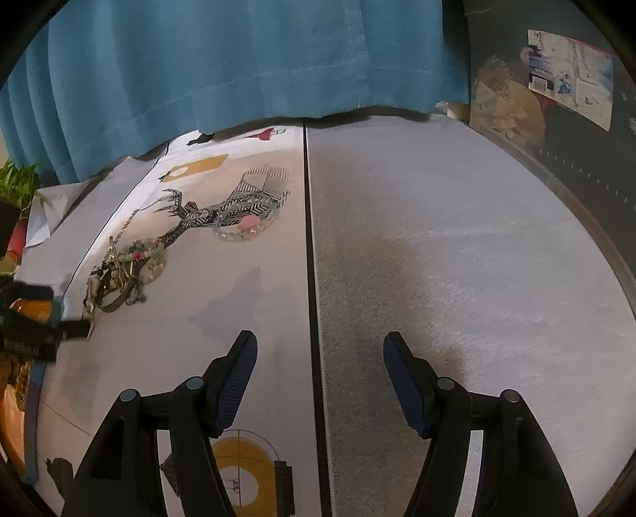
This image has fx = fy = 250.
In three-dimensional space, how far apart are pixel <211, 315> and pixel <242, 408> in cm?
6.8 cm.

What distance is pixel <476, 275> from the camera at in cm?
15.3 cm.

How much farther from the viewer is pixel <460, 178> than pixel <242, 408> in cm?
13.0 cm.

Estimate the distance from the camera to pixel <280, 259>. [cm]
18.2 cm.

Work out how far pixel <318, 443> is from the camera's viewpoint. [cm]
9.9 cm.

Give me the range from the camera to pixel <211, 315>. [cm]
15.3 cm.

Compute the depth of pixel <371, 346> in camera coordinates. [cm]
13.2 cm.

